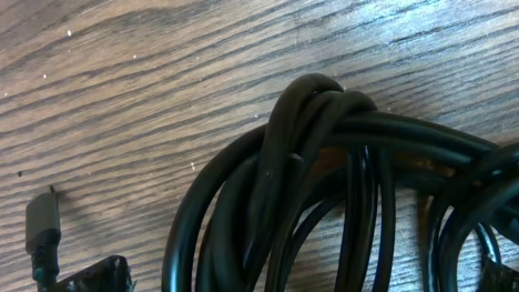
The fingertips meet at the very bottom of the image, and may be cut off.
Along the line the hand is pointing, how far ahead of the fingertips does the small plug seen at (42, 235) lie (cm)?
Roughly 2.9 cm.
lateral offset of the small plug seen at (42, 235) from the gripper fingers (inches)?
Roughly 3.7 in to the left for the small plug seen at (42, 235).
